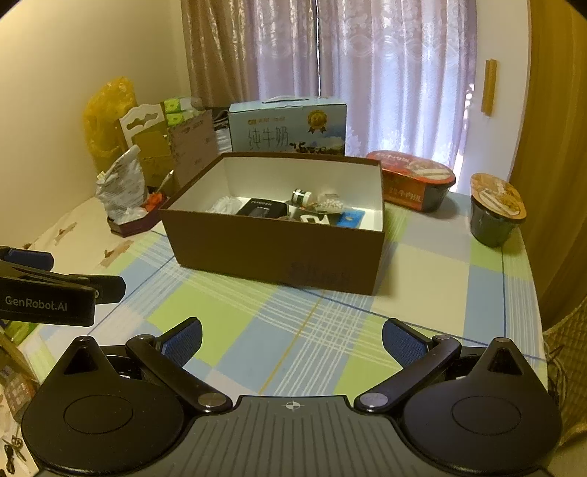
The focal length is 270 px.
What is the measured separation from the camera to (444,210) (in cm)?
56.8

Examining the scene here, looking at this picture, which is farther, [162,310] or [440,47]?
[440,47]

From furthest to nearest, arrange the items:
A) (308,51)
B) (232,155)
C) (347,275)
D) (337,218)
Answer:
(308,51), (232,155), (337,218), (347,275)

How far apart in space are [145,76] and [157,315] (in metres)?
1.855

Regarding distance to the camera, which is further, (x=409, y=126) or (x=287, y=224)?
(x=409, y=126)

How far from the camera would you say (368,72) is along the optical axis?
4.066 feet

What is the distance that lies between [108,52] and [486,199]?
2013mm

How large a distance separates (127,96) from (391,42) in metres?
1.475

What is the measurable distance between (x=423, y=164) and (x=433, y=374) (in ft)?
1.920

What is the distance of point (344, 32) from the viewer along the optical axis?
1132 millimetres

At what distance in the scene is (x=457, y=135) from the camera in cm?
116.3

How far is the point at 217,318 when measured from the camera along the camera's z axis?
0.375 metres

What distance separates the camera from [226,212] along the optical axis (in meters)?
0.545

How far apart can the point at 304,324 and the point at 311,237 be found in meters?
0.118

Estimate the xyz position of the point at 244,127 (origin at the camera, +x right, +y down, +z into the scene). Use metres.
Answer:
(-0.109, -0.251, 0.579)

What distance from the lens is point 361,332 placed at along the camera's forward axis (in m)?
0.346

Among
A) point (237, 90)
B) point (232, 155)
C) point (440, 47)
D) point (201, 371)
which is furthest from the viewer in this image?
point (237, 90)

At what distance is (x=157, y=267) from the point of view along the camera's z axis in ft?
1.537

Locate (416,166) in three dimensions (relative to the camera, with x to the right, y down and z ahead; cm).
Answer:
(26.5, -15.8, 54.3)

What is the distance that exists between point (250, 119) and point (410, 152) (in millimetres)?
1089

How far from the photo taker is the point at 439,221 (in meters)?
0.534

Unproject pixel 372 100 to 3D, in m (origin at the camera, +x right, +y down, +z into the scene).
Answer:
(0.428, -0.749, 1.320)

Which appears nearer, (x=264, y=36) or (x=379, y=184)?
(x=379, y=184)
